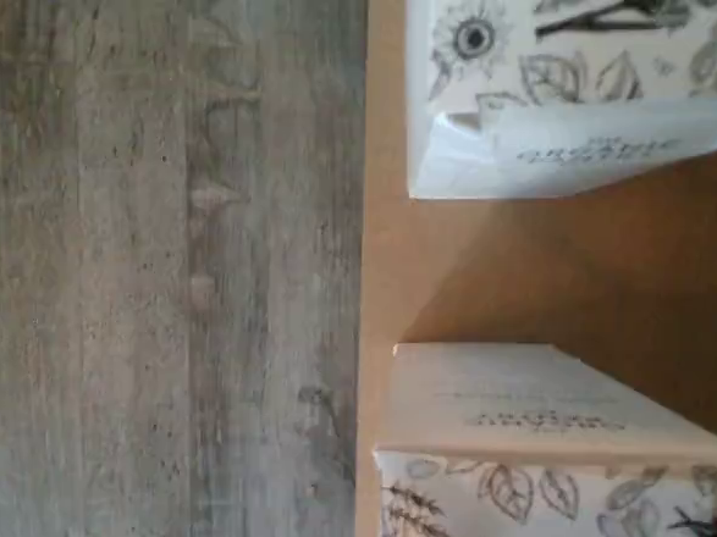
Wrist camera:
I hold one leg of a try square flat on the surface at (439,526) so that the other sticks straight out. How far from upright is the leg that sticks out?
around 8 degrees
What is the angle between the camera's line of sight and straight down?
around 5 degrees
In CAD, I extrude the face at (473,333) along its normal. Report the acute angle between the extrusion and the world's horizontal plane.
around 90 degrees
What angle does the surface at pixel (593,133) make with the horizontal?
around 80 degrees
